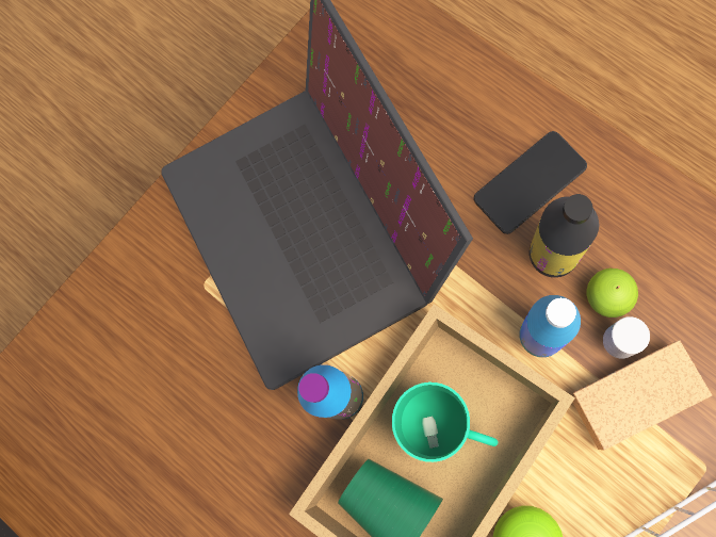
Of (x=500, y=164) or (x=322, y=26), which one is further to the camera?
(x=500, y=164)

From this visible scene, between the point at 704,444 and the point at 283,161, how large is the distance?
664 mm

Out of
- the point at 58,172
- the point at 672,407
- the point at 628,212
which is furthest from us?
the point at 58,172

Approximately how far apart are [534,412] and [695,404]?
7.54 inches

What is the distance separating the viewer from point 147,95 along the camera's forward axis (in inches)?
73.62

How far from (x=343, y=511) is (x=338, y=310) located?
25.5 cm

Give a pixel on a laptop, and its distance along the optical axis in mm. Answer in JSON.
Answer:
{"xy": [319, 213], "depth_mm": 984}

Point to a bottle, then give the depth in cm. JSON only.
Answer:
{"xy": [329, 393], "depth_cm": 77.6}

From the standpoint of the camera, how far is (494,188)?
3.161ft

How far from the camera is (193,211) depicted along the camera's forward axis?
1.011 m

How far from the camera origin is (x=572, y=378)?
90.1 cm

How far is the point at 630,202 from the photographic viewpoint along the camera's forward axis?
942 mm

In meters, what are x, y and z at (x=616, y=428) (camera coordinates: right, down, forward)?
(0.310, 0.192, 0.841)

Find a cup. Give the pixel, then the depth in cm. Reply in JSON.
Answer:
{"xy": [388, 503], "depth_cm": 81.7}

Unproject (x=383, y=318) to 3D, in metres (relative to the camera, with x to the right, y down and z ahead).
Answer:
(0.033, 0.065, 0.940)

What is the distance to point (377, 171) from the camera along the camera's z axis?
89.2cm

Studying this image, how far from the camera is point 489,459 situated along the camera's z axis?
890mm

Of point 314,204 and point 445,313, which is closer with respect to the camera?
point 445,313

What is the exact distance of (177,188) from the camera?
1.022 m

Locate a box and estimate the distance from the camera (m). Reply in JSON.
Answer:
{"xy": [639, 395], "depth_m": 0.846}

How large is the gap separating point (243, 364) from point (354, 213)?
0.825 ft
